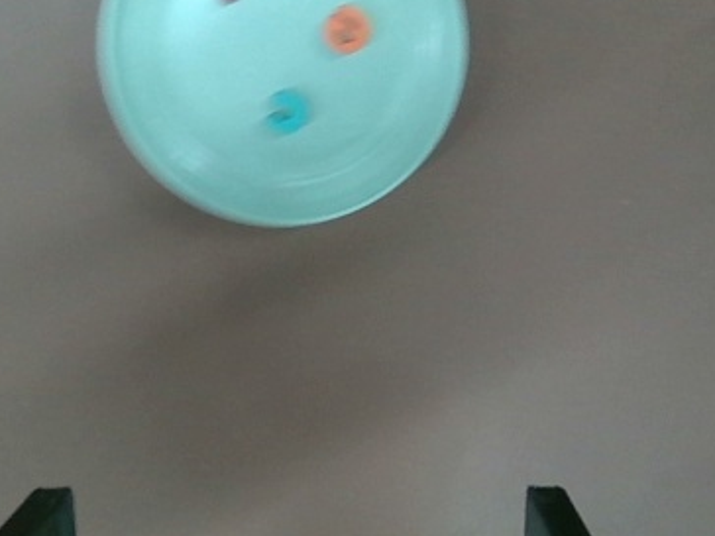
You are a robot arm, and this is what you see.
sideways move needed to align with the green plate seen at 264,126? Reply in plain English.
Something like 42 millimetres to the left.
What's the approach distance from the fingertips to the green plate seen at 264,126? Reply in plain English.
292 millimetres in the pointing direction.
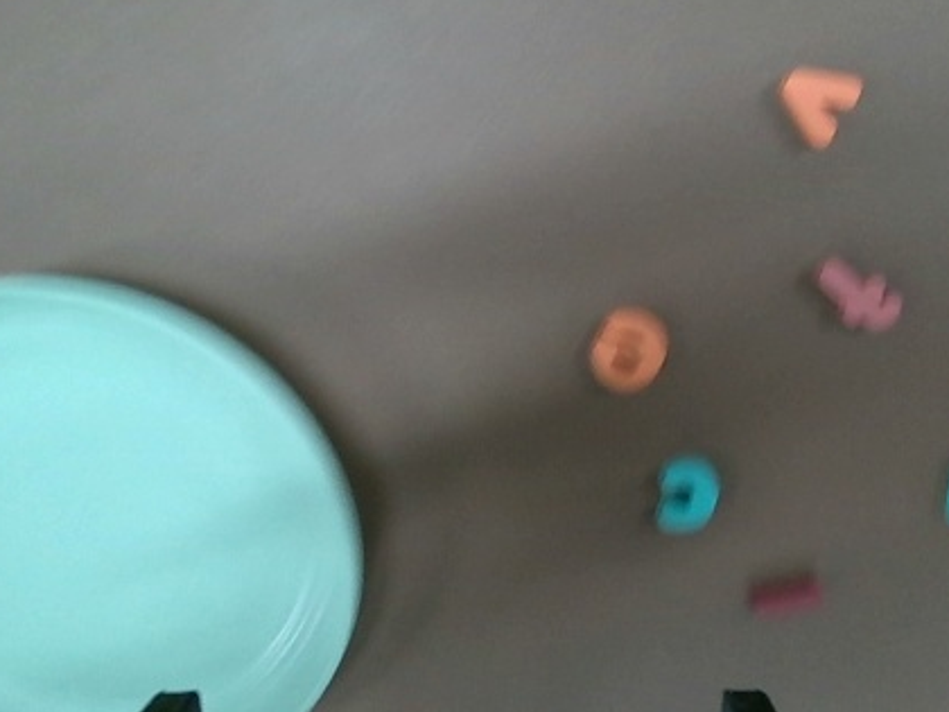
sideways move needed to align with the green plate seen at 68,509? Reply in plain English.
Something like 152 millimetres to the left.
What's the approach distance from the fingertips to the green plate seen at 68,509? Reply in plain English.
148 millimetres in the pointing direction.
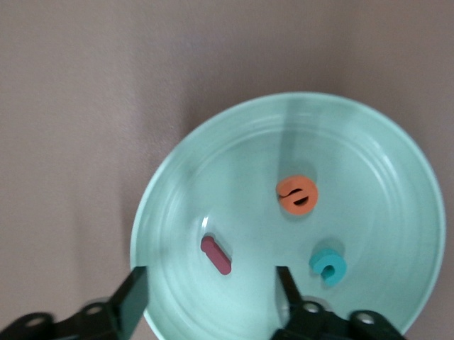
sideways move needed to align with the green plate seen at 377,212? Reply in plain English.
Something like 112 millimetres to the right.
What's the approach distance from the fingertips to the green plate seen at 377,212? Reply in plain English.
26 millimetres in the pointing direction.
